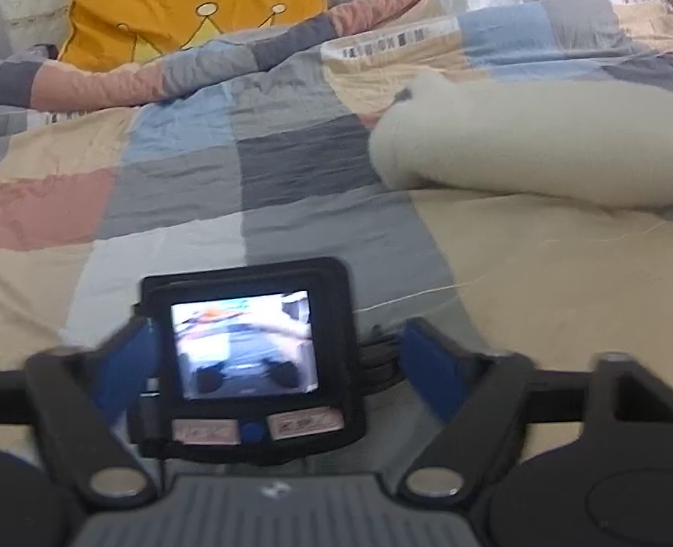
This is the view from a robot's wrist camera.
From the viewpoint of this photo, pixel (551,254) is 429 millimetres away.
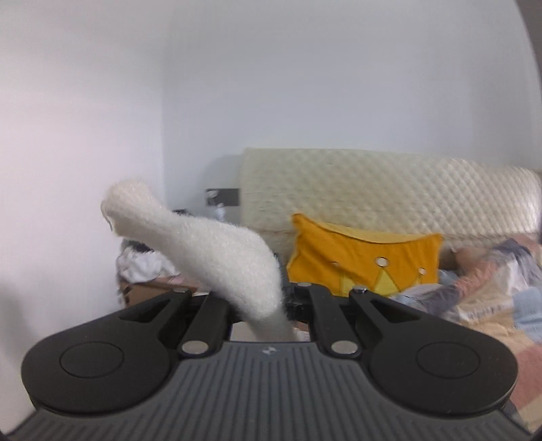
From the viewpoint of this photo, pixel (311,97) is 1085 millimetres away.
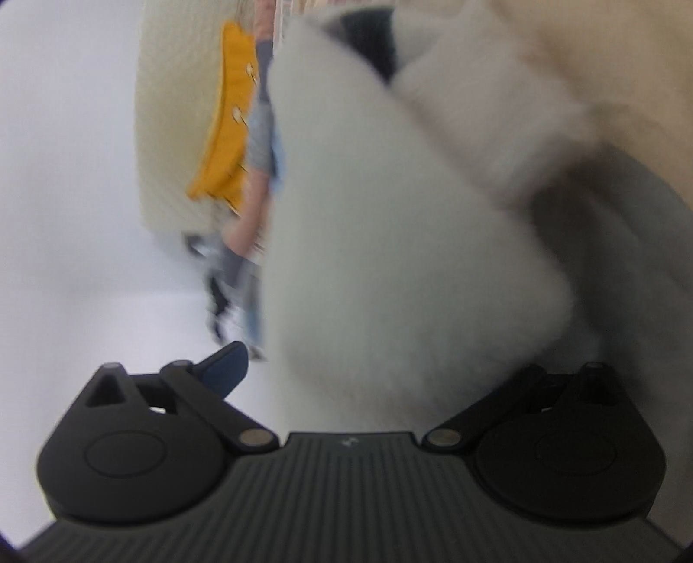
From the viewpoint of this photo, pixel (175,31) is 753 millimetres away.
